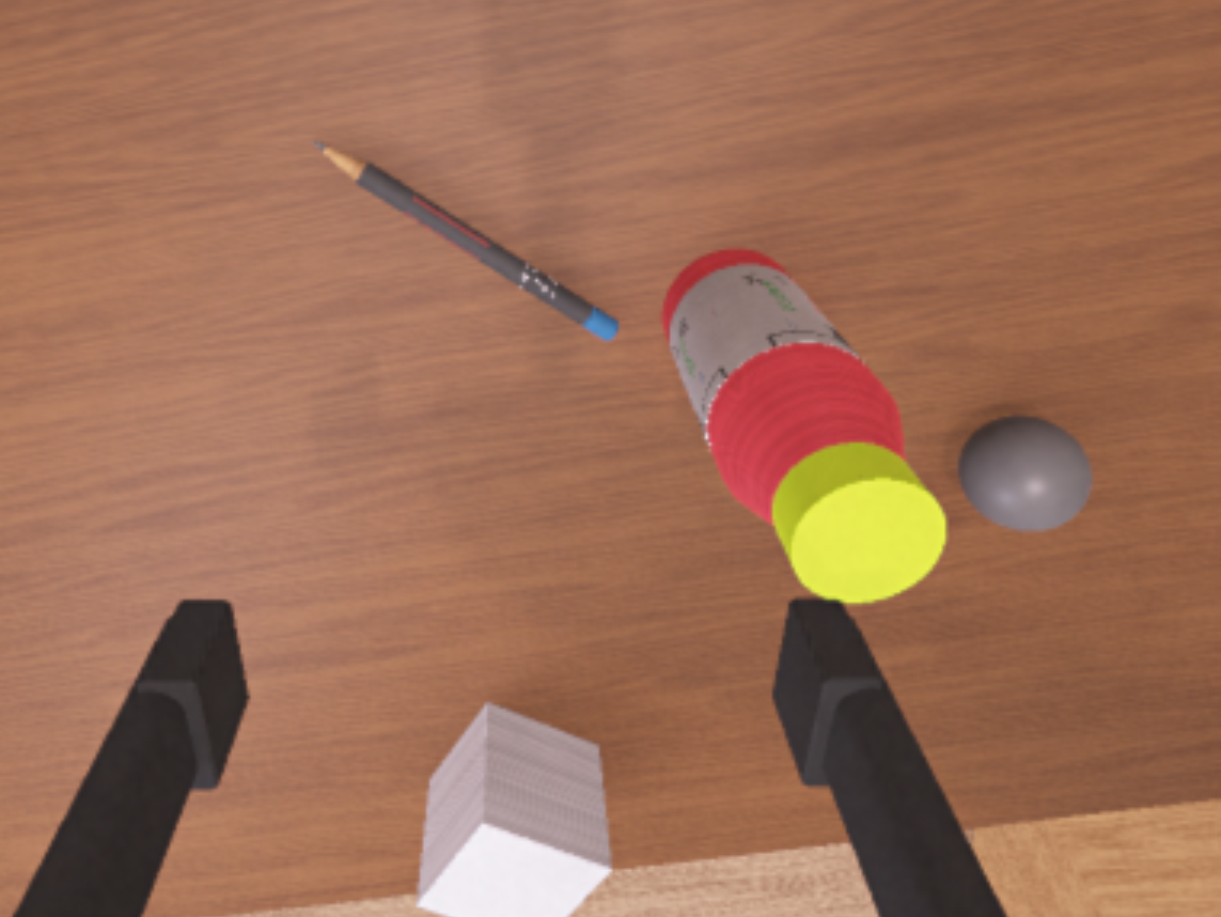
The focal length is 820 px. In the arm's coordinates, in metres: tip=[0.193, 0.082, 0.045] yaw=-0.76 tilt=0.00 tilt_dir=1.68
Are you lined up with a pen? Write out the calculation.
Pen: at (472, 242)
Spot straight below the gripper: (512, 328)
Gap right in the image ≈ -0.012 m
Gap up in the image ≈ 0.031 m
Image right, in the arm's axes = (cos(yaw), sin(yaw)) = (cos(-0.76), sin(-0.76)) = (0.725, -0.689)
Image up, in the arm's axes = (-sin(yaw), cos(yaw)) = (0.689, 0.725)
Move = gap right * image right + gap up * image up = -0.012 * (0.725, -0.689) + 0.031 * (0.689, 0.725) = (0.013, 0.031) m
Target = tip + move = (0.193, 0.082) + (0.013, 0.031) = (0.206, 0.113) m
Length of the move = sqrt(0.013^2 + 0.031^2) = 0.034 m
Lined up (within 0.02 m)? 0.034 >= 0.02, so no
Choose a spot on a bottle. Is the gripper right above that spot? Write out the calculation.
Bottle: at (799, 428)
Spot straight below the gripper: (512, 328)
Gap right in the image ≈ 0.061 m
Gap up in the image ≈ 0.020 m (measured parallel to the ground, though from here the point appears below the landing spot)
Image right, in the arm's axes = (cos(yaw), sin(yaw)) = (cos(-0.76), sin(-0.76)) = (0.725, -0.689)
Image up, in the arm's axes = (-sin(yaw), cos(yaw)) = (0.689, 0.725)
Move = gap right * image right + gap up * image up = 0.061 * (0.725, -0.689) + 0.020 * (0.689, 0.725) = (0.058, -0.028) m
Target = tip + move = (0.193, 0.082) + (0.058, -0.028) = (0.251, 0.054) m
Length of the move = sqrt(0.058^2 + (-0.028)^2) = 0.064 m
Lined up (within 0.02 m)? 0.064 >= 0.02, so no
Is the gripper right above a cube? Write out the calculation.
Cube: at (514, 828)
Spot straight below the gripper: (512, 328)
Gap right in the image ≈ 0.001 m
Gap up in the image ≈ -0.175 m
Image right, in the arm's axes = (cos(yaw), sin(yaw)) = (cos(-0.76), sin(-0.76)) = (0.725, -0.689)
Image up, in the arm's axes = (-sin(yaw), cos(yaw)) = (0.689, 0.725)
Move = gap right * image right + gap up * image up = 0.001 * (0.725, -0.689) + (-0.175) * (0.689, 0.725) = (-0.120, -0.128) m
Target = tip + move = (0.193, 0.082) + (-0.120, -0.128) = (0.073, -0.046) m
Length of the move = sqrt((-0.120)^2 + (-0.128)^2) = 0.175 m
Lined up (within 0.02 m)? 0.175 >= 0.02, so no
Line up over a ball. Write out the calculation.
Ball: at (1023, 472)
Spot straight below the gripper: (512, 328)
Gap right in the image ≈ 0.158 m
Gap up in the image ≈ -0.034 m
Image right, in the arm's axes = (cos(yaw), sin(yaw)) = (cos(-0.76), sin(-0.76)) = (0.725, -0.689)
Image up, in the arm's axes = (-sin(yaw), cos(yaw)) = (0.689, 0.725)
Move = gap right * image right + gap up * image up = 0.158 * (0.725, -0.689) + (-0.034) * (0.689, 0.725) = (0.091, -0.134) m
Target = tip + move = (0.193, 0.082) + (0.091, -0.134) = (0.284, -0.052) m
Length of the move = sqrt(0.091^2 + (-0.134)^2) = 0.162 m
Already lined up (within 0.02 m)? 0.162 >= 0.02, so no
